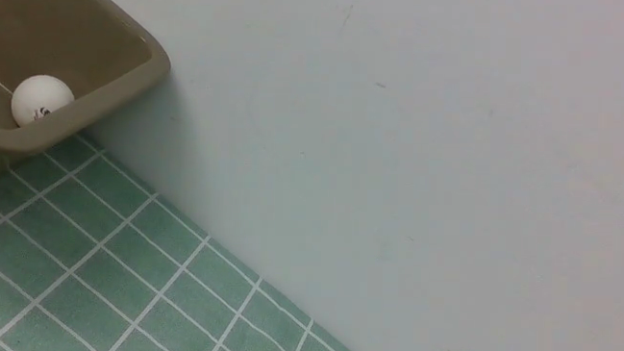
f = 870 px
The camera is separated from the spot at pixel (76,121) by 44 cm.
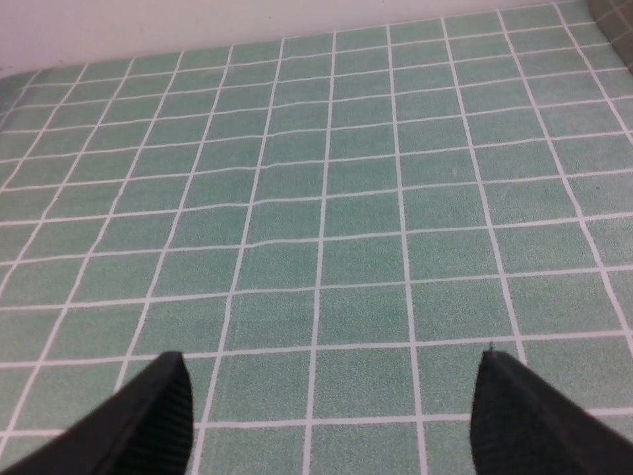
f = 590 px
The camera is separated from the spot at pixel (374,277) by 32 cm.
